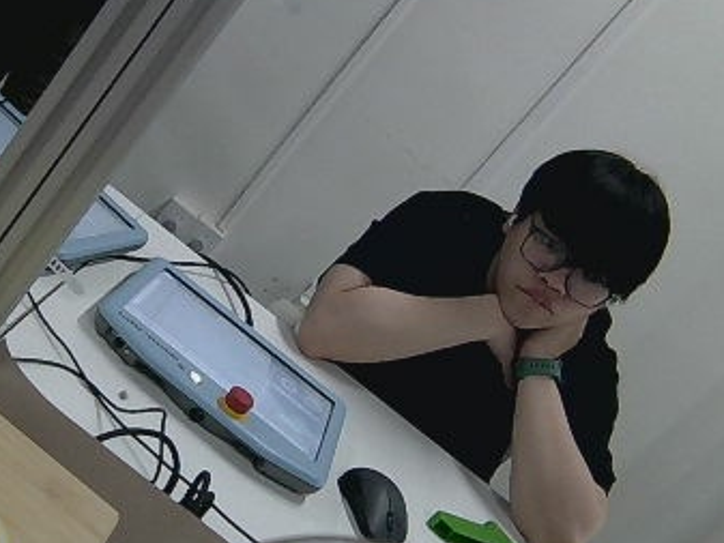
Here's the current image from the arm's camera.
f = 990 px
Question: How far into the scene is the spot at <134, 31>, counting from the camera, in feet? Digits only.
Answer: 1.8

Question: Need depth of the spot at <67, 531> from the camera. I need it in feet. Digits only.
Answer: 1.8

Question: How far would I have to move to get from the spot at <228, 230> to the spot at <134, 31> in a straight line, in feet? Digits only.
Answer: 6.8

